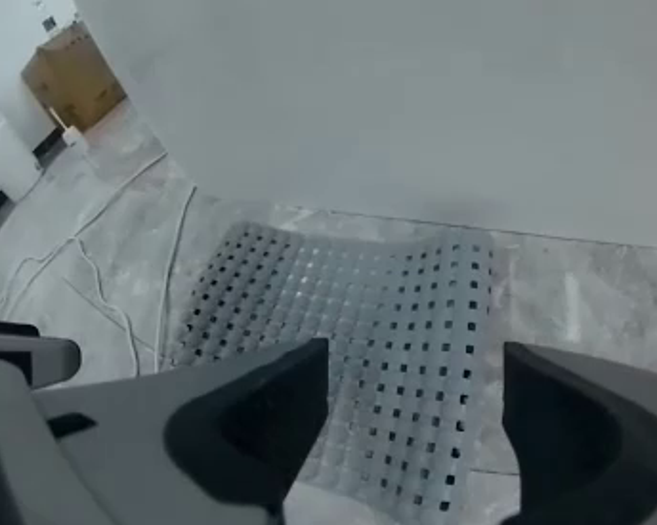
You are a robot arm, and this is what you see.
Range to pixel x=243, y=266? 20.3 inches
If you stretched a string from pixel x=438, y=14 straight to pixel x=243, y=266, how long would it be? 18.3 inches
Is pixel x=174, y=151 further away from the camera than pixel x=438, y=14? yes
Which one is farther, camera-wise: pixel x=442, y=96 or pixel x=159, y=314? pixel x=159, y=314
